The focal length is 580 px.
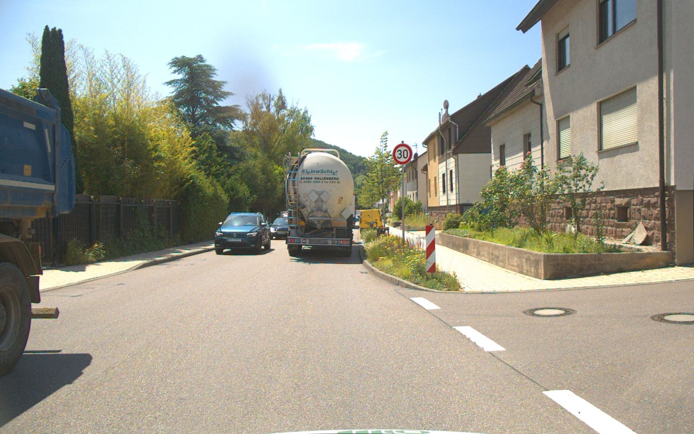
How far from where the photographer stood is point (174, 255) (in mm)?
21565

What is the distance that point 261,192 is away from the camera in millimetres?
49977

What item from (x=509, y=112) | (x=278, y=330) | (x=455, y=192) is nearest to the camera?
(x=278, y=330)

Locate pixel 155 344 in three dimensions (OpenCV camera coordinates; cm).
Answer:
(-236, 149, 698)

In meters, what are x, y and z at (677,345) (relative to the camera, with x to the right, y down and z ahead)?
(3.58, 1.38, 6.44)

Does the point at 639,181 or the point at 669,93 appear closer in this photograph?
the point at 669,93

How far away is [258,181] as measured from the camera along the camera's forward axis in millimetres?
49692

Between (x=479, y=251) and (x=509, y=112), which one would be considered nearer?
(x=479, y=251)

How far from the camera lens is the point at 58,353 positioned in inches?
255

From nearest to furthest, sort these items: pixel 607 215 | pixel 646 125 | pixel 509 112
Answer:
pixel 646 125 → pixel 607 215 → pixel 509 112

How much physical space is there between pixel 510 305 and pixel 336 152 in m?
12.6

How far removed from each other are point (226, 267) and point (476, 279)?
818 centimetres

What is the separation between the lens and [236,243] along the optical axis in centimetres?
2396

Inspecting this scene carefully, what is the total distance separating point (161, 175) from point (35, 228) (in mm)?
18924

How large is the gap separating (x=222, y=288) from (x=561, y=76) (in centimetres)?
1273

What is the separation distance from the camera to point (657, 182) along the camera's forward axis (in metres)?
12.9

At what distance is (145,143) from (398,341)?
18253mm

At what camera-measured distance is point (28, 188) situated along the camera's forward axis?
19.3ft

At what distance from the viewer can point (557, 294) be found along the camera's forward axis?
33.9ft

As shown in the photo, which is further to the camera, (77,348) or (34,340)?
(77,348)

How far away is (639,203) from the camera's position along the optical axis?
45.4 ft

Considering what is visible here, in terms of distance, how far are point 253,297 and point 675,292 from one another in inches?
292

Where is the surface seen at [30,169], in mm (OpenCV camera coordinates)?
(-3336, -436, 6042)
